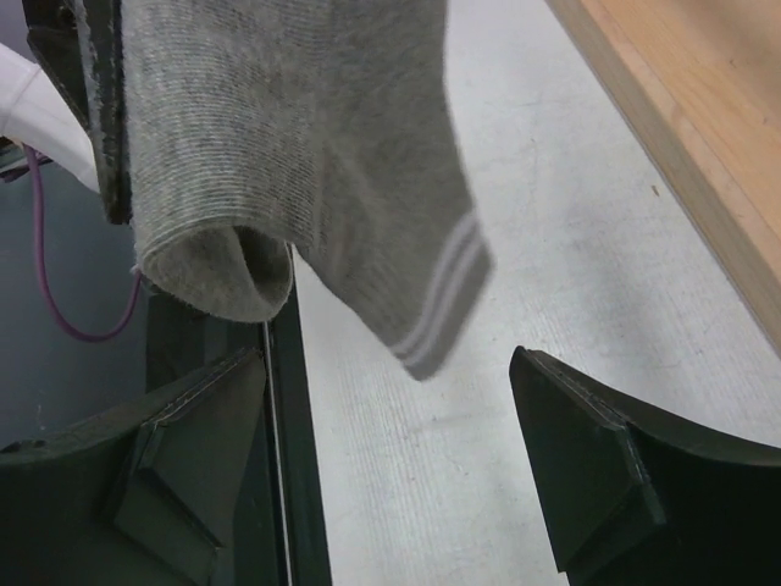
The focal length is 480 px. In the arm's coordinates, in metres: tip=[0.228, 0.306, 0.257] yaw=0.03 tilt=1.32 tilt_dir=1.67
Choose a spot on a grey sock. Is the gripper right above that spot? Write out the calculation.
Grey sock: pixel (288, 121)
Where the gripper would land: (378, 351)
Error right in the picture: about 0.005 m (measured in the arm's xy plane; from this camera angle, the point appears left of the landing spot)
Error up in the picture: about 0.021 m
Picture right, in the arm's axes = (cos(yaw), sin(yaw)) = (cos(0.03), sin(0.03)) = (1.000, 0.030)
Picture up, in the arm's axes = (-sin(yaw), cos(yaw)) = (-0.030, 1.000)
Move = error right * picture right + error up * picture up = 0.005 * (1.000, 0.030) + 0.021 * (-0.030, 1.000) = (0.004, 0.021) m
Goal = tip + move = (0.228, 0.306) + (0.004, 0.021) = (0.232, 0.327) m
Distance to move = sqrt(0.004^2 + 0.021^2) = 0.021 m
Lined up (within 0.02 m)? 0.021 >= 0.02, so no
